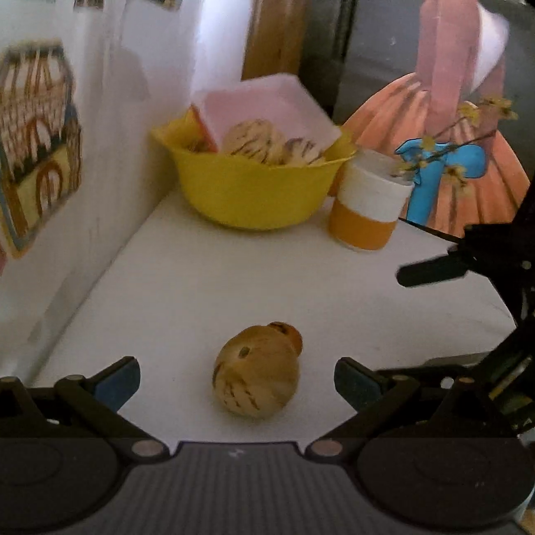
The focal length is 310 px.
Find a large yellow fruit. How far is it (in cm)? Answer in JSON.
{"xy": [256, 368], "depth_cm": 14.6}
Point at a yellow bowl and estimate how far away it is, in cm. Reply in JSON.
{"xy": [238, 192], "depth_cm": 26.1}
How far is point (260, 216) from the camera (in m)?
0.286
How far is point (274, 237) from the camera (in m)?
0.319
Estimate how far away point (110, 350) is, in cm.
18.7
